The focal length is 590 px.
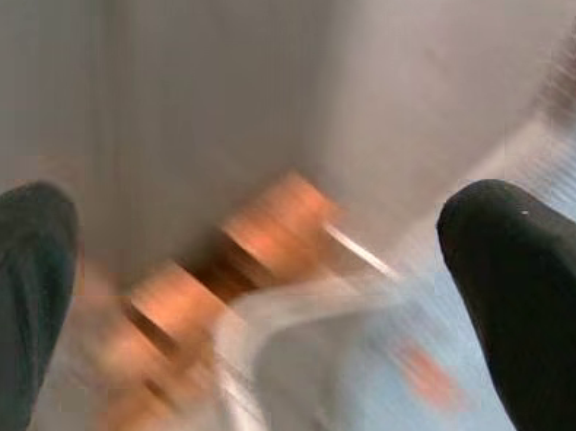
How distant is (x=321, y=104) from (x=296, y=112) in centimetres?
5.7

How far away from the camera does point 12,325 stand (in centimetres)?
7.0

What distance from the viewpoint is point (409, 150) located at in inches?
35.32

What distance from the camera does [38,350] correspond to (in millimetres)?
81

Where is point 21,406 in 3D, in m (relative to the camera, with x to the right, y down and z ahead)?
(-0.035, 0.025, 0.077)

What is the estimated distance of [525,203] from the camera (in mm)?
92

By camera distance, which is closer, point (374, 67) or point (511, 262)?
point (511, 262)

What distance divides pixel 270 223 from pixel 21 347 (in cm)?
88.3

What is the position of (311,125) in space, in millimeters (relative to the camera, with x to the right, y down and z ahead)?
(35, -143, 936)

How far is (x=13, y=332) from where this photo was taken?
0.071 meters

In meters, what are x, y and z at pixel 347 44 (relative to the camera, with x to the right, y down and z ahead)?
(0.087, -0.255, 0.876)

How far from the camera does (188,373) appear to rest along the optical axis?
37.35 inches

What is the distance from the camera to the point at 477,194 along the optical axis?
0.329 ft

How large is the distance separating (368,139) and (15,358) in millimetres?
883

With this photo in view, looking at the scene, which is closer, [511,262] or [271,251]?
[511,262]

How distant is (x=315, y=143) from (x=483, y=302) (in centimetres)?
89.6

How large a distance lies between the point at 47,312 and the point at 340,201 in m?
0.959

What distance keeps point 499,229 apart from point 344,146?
883 millimetres

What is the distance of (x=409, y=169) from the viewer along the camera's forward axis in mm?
912

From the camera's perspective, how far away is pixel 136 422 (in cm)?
89.3
